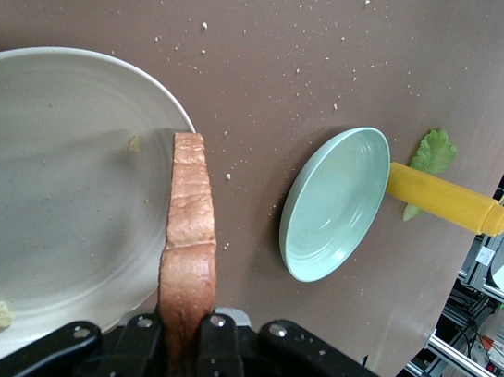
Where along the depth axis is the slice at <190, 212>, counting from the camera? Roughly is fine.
About 14 centimetres
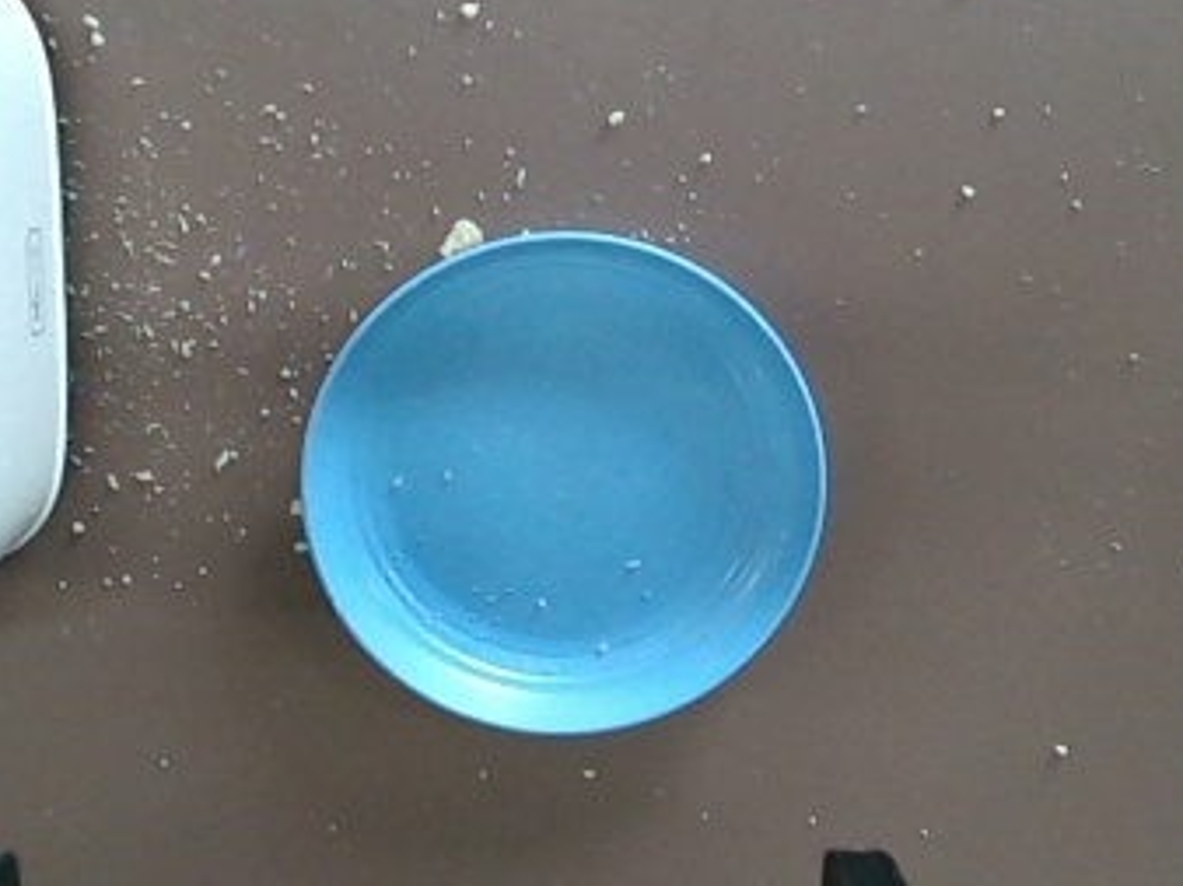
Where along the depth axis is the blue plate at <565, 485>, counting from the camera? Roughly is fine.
About 53 centimetres
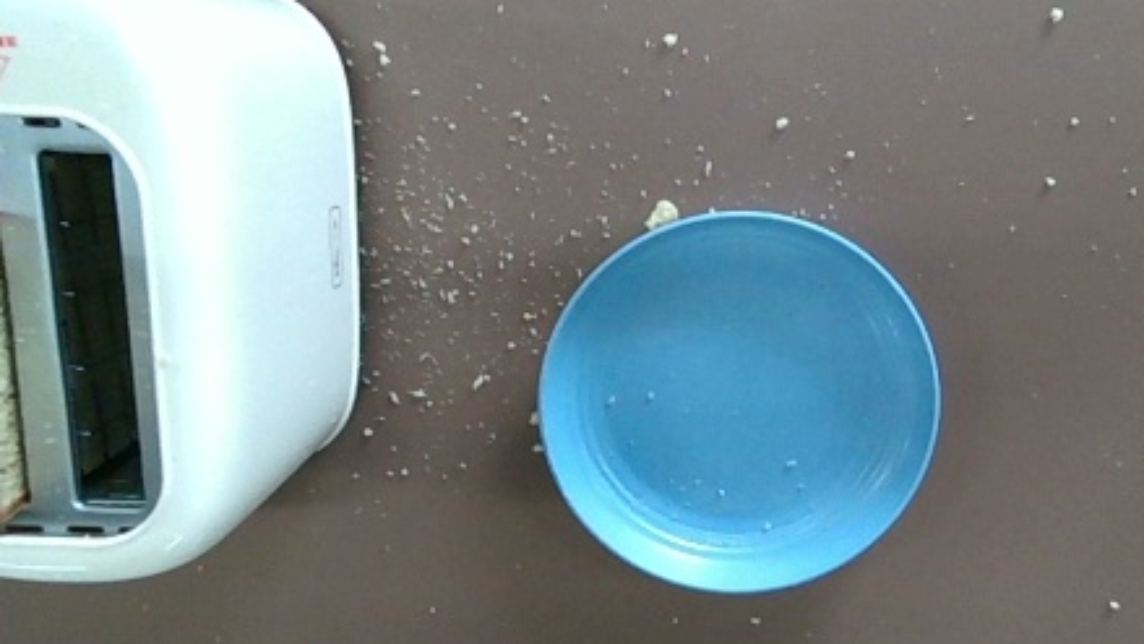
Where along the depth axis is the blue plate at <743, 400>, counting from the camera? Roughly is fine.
About 52 centimetres
